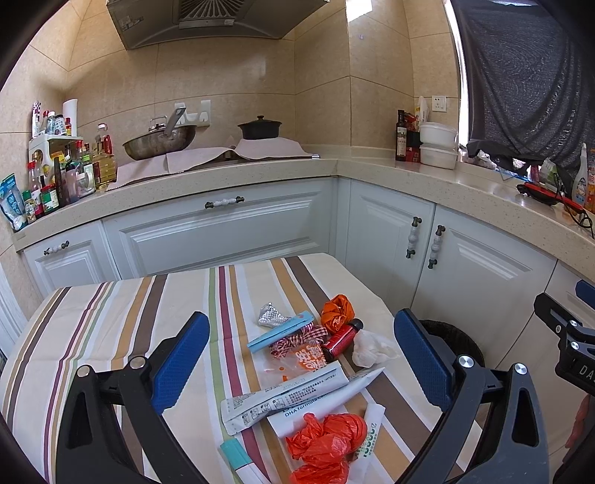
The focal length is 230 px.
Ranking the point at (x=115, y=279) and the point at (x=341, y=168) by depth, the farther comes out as the point at (x=341, y=168).
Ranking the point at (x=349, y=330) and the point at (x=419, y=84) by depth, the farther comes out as the point at (x=419, y=84).
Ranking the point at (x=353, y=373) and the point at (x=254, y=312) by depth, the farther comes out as the point at (x=254, y=312).
